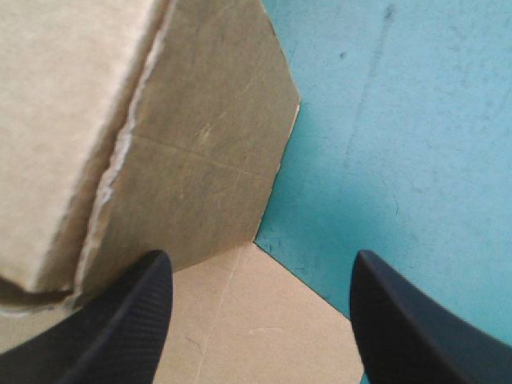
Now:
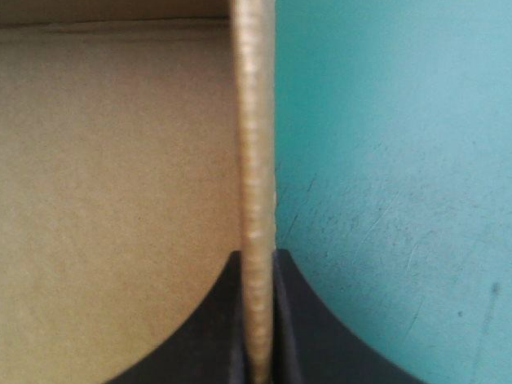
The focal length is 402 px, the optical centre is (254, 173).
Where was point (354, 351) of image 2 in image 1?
on the gripper
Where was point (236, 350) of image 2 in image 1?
on the gripper
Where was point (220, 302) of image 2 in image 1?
on the gripper
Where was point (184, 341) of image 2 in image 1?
on the gripper
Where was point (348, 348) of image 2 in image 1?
on the gripper
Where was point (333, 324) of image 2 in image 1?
on the gripper
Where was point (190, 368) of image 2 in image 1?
on the gripper
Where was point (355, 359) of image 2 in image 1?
on the gripper
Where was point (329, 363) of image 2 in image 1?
on the gripper
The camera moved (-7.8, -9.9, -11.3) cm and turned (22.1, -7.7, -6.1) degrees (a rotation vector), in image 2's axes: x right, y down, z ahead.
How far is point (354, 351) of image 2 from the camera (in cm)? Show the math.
Match in image 1: it moves with the camera, so can't triangulate
Depth ≈ 7.0 cm
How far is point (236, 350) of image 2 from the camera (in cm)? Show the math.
Match in image 1: it moves with the camera, so can't triangulate
Depth ≈ 7.1 cm
